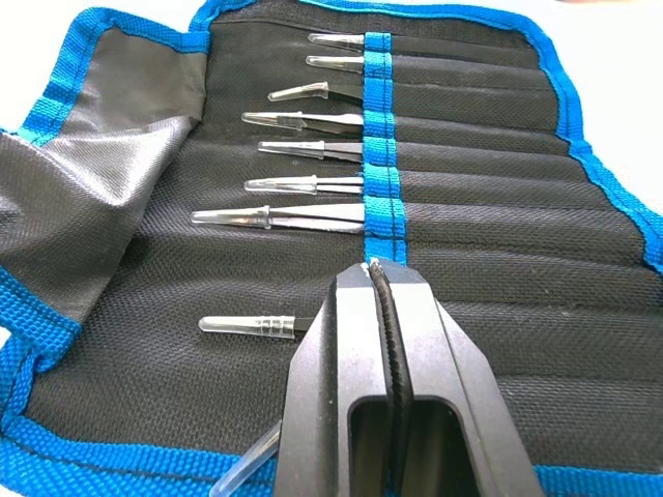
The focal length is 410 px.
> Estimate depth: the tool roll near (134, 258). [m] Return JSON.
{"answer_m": 0.119}
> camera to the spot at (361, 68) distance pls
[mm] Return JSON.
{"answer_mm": 181}
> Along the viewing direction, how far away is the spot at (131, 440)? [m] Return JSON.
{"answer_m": 0.087}
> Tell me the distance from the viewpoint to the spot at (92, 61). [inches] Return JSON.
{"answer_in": 6.7}
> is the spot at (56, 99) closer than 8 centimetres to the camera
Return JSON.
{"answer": false}
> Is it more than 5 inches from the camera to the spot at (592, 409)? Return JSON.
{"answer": false}
